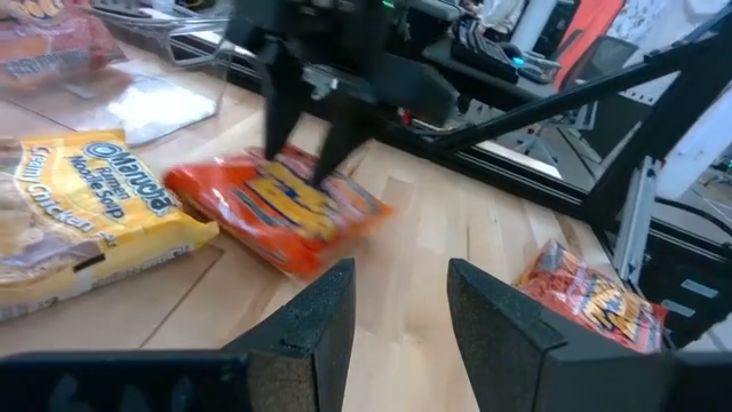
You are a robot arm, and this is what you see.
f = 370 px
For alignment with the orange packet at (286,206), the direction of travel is left.
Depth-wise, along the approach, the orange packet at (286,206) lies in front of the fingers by 5.8in.
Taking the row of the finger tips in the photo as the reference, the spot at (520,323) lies below it.
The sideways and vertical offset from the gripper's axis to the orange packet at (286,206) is 2.7in to the left and 1.2in down.
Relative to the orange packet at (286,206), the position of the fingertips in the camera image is lower.
